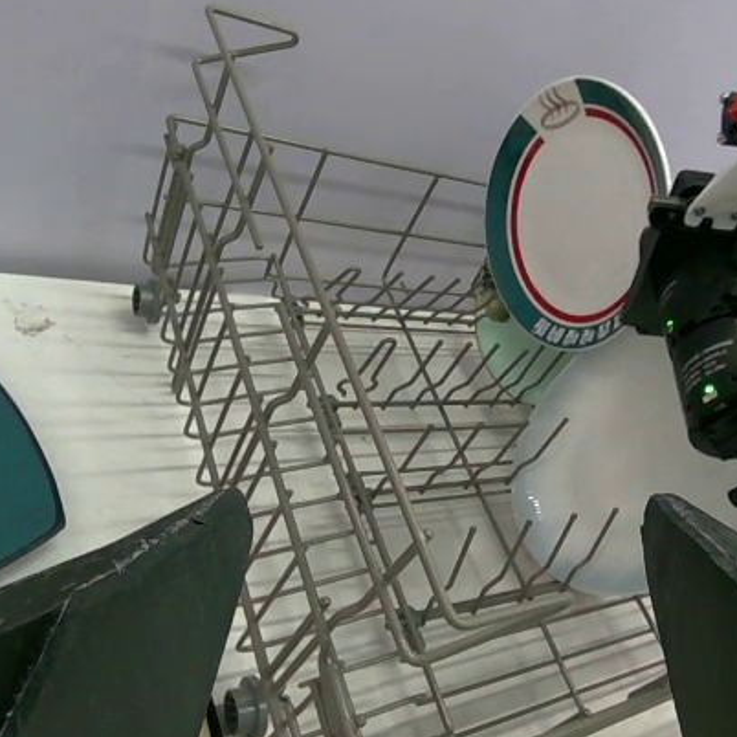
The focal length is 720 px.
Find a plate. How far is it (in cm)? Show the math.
Position in the image: (578, 173)
Endpoints: (525, 328), (613, 85)
Size in the image = sqrt((613 - 525)^2 + (328 - 85)^2) = 258 px
Actual size: about 18.9 cm
Depth = focal length * actual size / size in the image = 720 * 18.9 / 258 = 52.7 cm
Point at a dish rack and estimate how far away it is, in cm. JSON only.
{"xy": [422, 657], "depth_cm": 28.9}
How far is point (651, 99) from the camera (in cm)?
67.7
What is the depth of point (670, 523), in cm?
12.8
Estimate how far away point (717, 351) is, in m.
0.35
